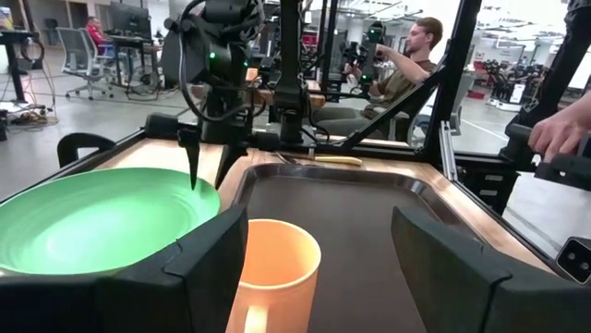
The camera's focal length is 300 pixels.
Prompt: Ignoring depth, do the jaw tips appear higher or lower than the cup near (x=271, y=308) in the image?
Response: Higher

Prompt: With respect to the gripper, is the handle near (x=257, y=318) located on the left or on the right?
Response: Left

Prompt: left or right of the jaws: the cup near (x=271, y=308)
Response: Left

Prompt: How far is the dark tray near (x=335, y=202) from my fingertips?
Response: 0.429 m

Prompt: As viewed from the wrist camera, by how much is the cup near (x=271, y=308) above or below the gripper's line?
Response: 0.108 m down

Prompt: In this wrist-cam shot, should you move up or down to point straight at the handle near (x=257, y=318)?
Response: Down

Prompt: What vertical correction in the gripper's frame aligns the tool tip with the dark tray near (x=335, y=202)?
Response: 0.182 m down

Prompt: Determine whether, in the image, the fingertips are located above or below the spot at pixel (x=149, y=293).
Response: Above

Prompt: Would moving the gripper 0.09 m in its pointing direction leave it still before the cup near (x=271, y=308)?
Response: No

